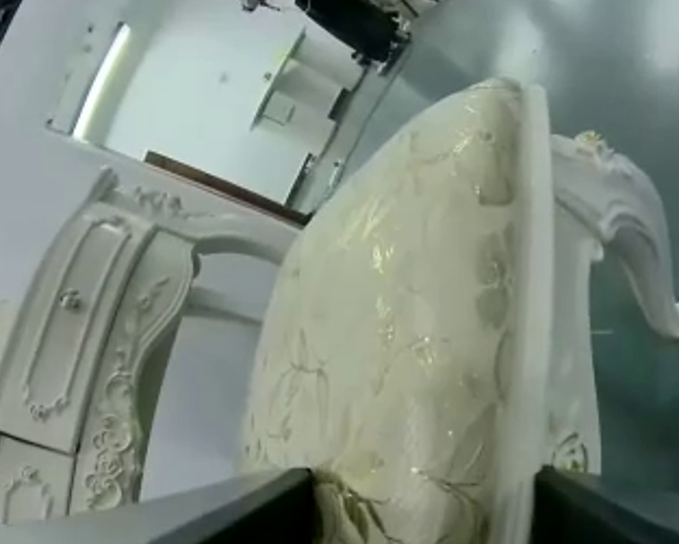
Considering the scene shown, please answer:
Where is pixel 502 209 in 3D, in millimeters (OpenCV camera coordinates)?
(45, -19, 86)

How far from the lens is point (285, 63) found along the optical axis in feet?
10.590

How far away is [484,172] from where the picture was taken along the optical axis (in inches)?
3.58

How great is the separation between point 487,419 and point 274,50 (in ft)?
13.718

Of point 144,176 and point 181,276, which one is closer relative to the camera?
point 181,276

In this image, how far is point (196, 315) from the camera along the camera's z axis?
3.044ft

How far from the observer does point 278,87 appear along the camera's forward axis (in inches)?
123.99

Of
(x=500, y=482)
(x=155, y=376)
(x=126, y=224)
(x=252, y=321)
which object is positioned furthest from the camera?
(x=252, y=321)

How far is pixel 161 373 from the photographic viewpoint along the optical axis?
2.610 feet

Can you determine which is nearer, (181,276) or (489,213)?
(489,213)

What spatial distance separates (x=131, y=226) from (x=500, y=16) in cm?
150.2

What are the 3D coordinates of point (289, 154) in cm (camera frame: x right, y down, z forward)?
(-58.6, -132.3, 376.0)

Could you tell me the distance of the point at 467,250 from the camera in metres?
0.086

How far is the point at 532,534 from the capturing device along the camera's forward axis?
0.186 feet

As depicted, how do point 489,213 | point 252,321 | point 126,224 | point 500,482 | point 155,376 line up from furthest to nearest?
point 252,321, point 155,376, point 126,224, point 489,213, point 500,482

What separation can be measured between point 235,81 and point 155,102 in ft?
2.832

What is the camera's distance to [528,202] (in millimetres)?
84

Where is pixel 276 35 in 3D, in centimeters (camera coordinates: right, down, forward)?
(-77.6, -255.8, 332.1)

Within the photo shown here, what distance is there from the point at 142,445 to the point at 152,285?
0.830 ft

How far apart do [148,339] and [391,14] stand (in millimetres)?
3179

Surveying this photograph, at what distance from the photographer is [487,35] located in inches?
44.39

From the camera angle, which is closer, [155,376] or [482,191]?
[482,191]
